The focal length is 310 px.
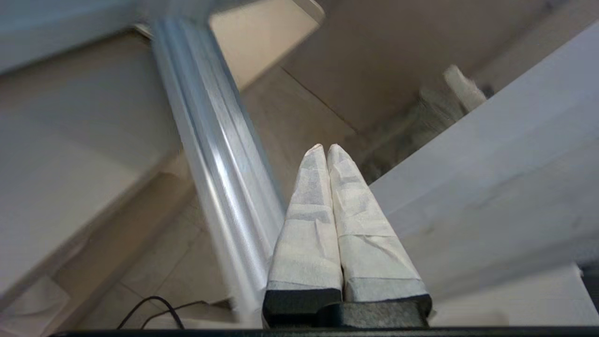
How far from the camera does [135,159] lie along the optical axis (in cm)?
29.7

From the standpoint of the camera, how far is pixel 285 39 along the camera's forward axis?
0.623 m

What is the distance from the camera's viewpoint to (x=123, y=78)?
0.342m

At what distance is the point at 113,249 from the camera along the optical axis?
0.688 m

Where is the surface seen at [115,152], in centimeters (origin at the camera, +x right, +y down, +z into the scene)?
(-17.6, -2.0, 28.9)

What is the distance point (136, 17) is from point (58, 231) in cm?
25.7

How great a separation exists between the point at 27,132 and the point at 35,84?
0.184ft

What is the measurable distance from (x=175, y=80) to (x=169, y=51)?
0.043 meters

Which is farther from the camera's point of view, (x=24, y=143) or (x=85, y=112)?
(x=85, y=112)

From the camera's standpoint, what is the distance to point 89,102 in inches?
11.87

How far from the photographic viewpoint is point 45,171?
247 mm

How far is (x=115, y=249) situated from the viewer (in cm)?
69.2

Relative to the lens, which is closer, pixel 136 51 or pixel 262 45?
pixel 136 51

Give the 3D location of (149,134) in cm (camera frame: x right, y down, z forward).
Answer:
(-16.0, -4.1, 32.1)

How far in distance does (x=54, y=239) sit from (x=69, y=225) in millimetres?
13

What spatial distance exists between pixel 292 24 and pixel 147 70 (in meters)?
0.415

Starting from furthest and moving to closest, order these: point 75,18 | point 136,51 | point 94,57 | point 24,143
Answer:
point 136,51 > point 94,57 > point 75,18 > point 24,143

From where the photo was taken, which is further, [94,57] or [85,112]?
[94,57]

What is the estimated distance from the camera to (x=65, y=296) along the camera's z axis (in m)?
0.589

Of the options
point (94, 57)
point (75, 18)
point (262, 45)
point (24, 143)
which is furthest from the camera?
point (262, 45)

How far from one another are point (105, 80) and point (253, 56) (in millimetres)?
255

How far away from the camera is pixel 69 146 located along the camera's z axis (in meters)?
0.268

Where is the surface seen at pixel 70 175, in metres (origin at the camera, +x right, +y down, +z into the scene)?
(-0.194, 0.002, 0.256)
